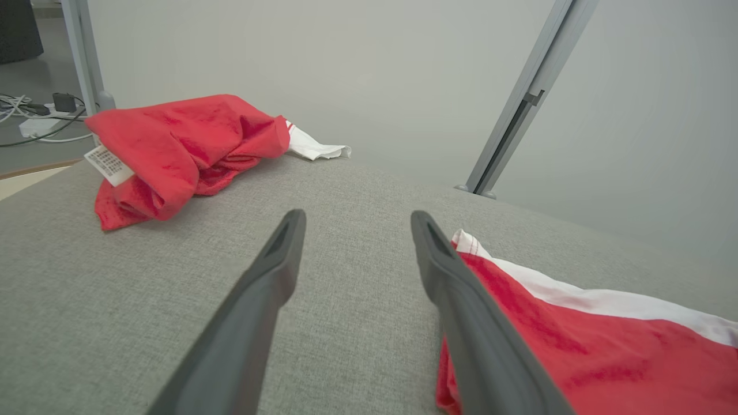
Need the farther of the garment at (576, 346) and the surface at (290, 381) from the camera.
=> The garment at (576, 346).
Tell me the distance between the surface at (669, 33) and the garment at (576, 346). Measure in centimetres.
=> 68.0cm.
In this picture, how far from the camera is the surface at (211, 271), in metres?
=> 0.210m.
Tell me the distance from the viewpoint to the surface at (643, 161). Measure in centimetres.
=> 63.5cm.
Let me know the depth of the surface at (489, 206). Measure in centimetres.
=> 40.4cm.
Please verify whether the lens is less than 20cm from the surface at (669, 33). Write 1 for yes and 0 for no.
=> 0
